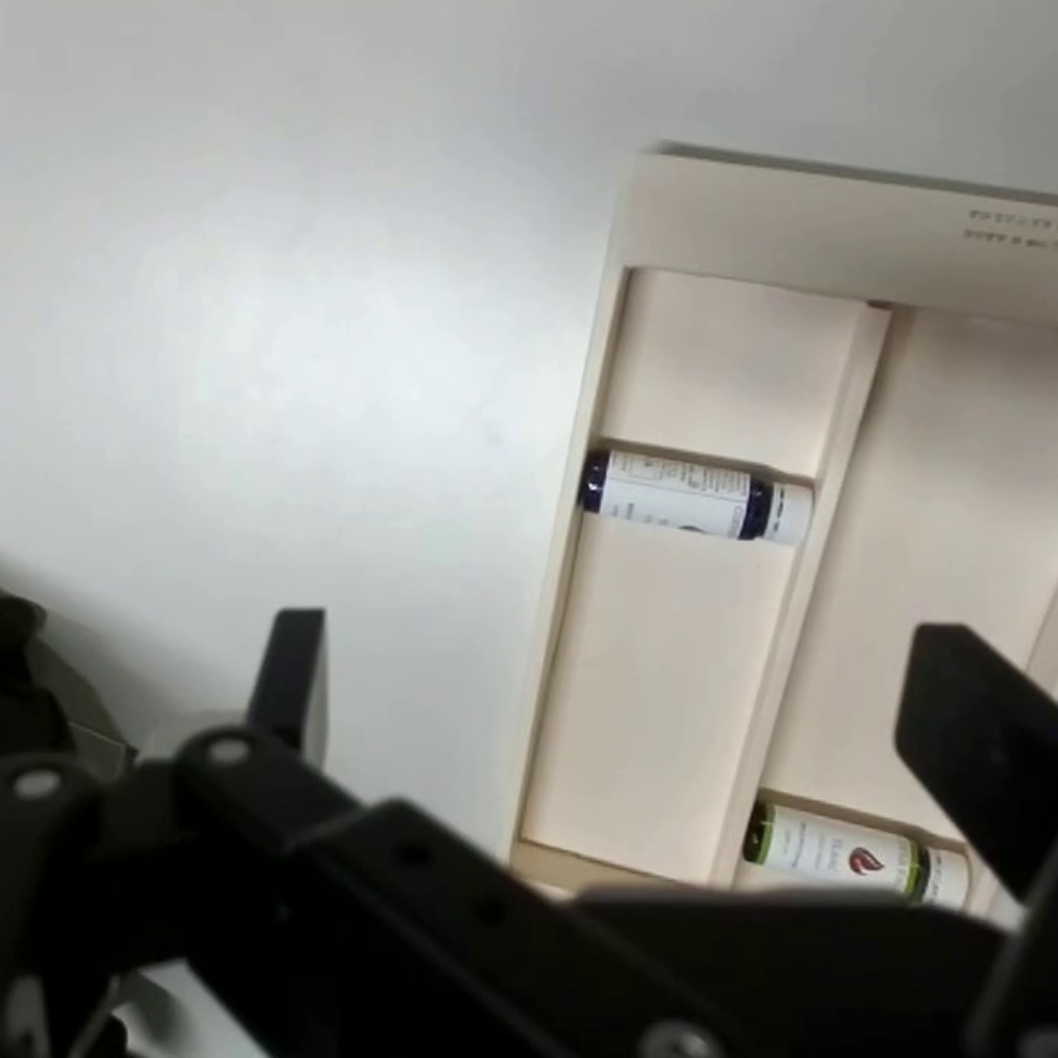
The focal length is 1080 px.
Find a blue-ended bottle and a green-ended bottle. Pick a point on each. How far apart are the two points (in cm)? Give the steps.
Blue-ended bottle: pixel (678, 494), depth ≈ 38.3 cm
Green-ended bottle: pixel (861, 855), depth ≈ 40.7 cm
Difference in the image plane ≈ 15.5 cm
Depth difference = 40.7 - 38.3 = 2.4 cm
Total distance = sqrt(difference in the image plane^2 + depth difference^2) = sqrt(15.5^2 + 2.4^2) = 15.7 cm
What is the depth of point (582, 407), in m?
0.384
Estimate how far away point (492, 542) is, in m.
0.428
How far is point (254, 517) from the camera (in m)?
0.450
